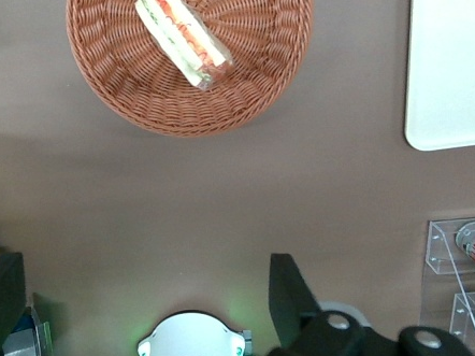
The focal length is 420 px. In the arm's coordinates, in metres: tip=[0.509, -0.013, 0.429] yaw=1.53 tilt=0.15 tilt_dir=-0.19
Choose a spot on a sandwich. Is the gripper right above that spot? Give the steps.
Sandwich: pixel (184, 34)
Spot straight below the gripper: (177, 67)
Offset right in the picture ≈ 0.011 m
Offset up in the picture ≈ 0.052 m
Picture right, in the arm's axes = (cos(yaw), sin(yaw)) = (cos(1.53), sin(1.53)) = (0.041, 0.999)
Picture up, in the arm's axes = (-sin(yaw), cos(yaw)) = (-0.999, 0.041)
Move = offset right · picture right + offset up · picture up = 0.011 · (0.041, 0.999) + 0.052 · (-0.999, 0.041) = (-0.051, 0.013) m
New position = tip + move = (0.509, -0.013) + (-0.051, 0.013) = (0.458, 0.000) m
Distance to move = √((-0.051)² + 0.013²) = 0.053 m
Lined up (within 0.02 m)? 0.053 ≥ 0.02, so no
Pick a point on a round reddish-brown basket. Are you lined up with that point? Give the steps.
Round reddish-brown basket: pixel (109, 83)
Spot straight below the gripper: (177, 67)
Offset right in the picture ≈ -0.087 m
Offset up in the picture ≈ -0.015 m
Picture right, in the arm's axes = (cos(yaw), sin(yaw)) = (cos(1.53), sin(1.53)) = (0.041, 0.999)
Picture up, in the arm's axes = (-sin(yaw), cos(yaw)) = (-0.999, 0.041)
Move = offset right · picture right + offset up · picture up = -0.087 · (0.041, 0.999) + (-0.015) · (-0.999, 0.041) = (0.011, -0.088) m
New position = tip + move = (0.509, -0.013) + (0.011, -0.088) = (0.520, -0.101) m
Distance to move = √(0.011² + (-0.088)²) = 0.089 m
Lined up (within 0.02 m)? 0.089 ≥ 0.02, so no
